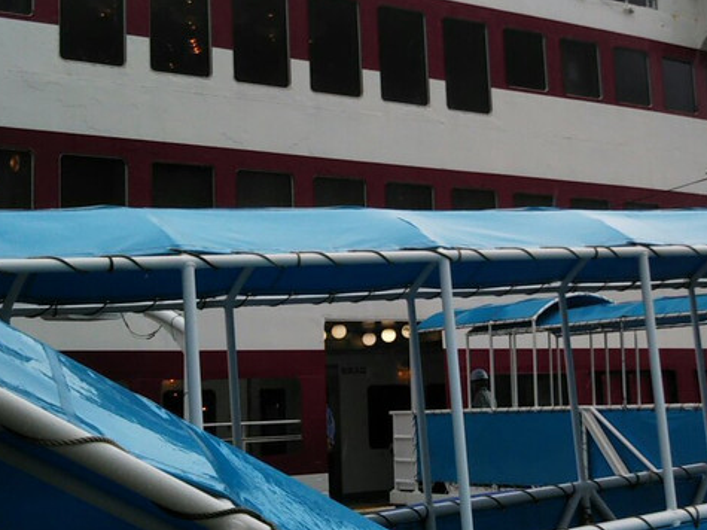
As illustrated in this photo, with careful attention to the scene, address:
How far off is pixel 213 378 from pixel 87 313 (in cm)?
714

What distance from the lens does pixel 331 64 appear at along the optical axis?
58.4ft

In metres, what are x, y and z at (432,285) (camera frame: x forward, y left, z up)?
(9.32, -0.62, -0.15)

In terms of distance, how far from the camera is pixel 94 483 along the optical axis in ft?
9.53

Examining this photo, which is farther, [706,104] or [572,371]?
[706,104]

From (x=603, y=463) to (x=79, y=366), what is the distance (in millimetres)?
15355

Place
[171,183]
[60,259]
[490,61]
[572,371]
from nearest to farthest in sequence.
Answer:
[60,259]
[572,371]
[171,183]
[490,61]

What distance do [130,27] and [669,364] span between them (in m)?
11.3

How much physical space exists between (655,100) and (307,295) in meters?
13.0

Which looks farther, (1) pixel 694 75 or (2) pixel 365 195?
(1) pixel 694 75

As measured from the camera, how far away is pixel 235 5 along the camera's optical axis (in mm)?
17072

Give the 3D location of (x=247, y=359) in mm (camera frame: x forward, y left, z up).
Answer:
(16704, 1440, -1284)

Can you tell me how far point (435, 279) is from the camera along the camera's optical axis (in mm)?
9275

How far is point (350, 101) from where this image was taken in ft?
58.5

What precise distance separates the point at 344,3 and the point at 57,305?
10.3 m

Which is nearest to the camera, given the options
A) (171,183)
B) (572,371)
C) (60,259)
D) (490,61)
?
(60,259)

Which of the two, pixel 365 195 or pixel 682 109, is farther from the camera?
pixel 682 109

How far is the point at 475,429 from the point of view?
61.1 ft

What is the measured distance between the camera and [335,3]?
17.9 m

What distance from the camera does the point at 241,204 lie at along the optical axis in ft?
54.7

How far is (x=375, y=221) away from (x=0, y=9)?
9.21 metres

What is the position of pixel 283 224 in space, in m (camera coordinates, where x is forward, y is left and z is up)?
(7.99, 0.46, 0.28)

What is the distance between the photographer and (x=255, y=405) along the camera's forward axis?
16.9 metres
